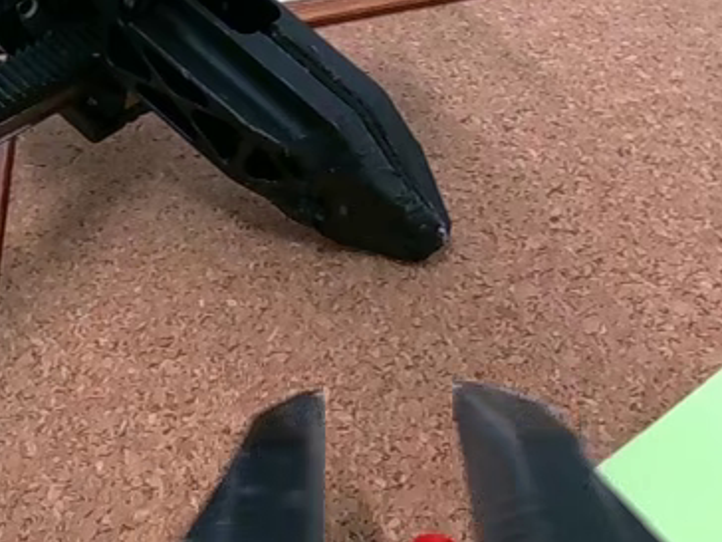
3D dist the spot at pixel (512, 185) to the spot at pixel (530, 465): 0.105 metres
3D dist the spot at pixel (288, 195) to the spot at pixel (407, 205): 0.024 metres
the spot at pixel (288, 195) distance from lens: 0.154 metres
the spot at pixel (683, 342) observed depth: 0.137 metres
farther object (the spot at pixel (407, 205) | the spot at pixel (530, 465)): the spot at pixel (407, 205)
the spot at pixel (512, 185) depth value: 0.174 metres
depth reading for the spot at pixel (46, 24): 0.159 metres
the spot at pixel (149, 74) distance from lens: 0.154 metres
